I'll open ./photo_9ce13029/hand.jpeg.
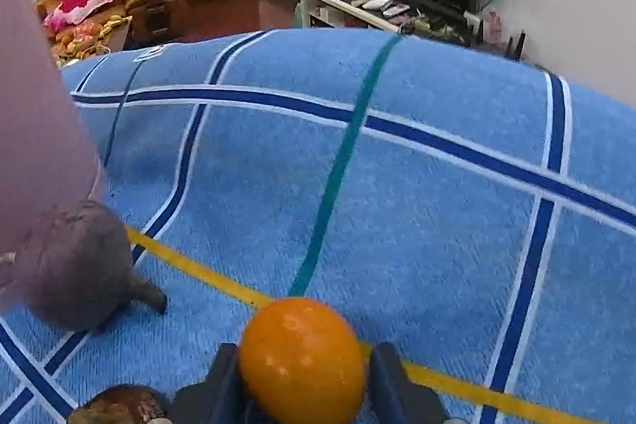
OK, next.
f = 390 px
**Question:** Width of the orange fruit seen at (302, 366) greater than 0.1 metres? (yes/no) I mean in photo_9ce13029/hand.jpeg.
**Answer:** no

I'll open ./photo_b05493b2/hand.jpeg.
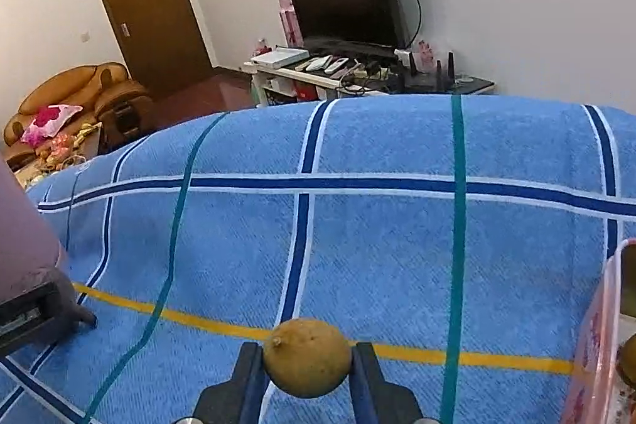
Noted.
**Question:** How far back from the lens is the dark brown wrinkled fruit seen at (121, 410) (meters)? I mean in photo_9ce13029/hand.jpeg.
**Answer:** Looks like 0.095 metres.

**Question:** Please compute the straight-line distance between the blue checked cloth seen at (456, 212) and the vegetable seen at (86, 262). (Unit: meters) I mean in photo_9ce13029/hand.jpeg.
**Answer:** roughly 0.131 metres

